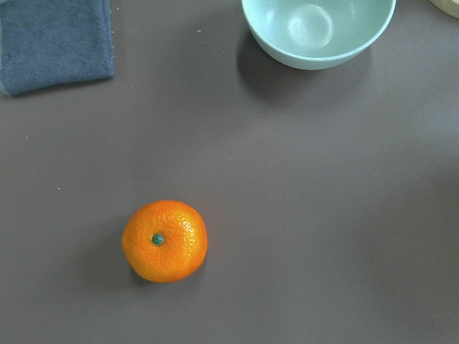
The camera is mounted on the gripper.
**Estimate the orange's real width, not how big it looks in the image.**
7.1 cm

